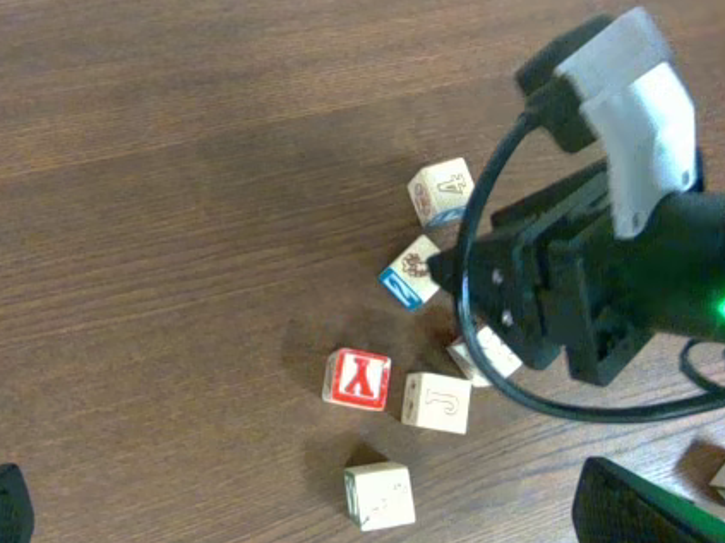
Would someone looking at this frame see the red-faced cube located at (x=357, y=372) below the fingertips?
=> No.
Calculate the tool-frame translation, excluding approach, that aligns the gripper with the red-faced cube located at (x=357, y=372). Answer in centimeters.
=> Move the gripper 2.8 centimeters to the right and 10.4 centimeters down.
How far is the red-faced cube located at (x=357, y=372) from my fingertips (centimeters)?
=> It measures 22.0 centimeters.
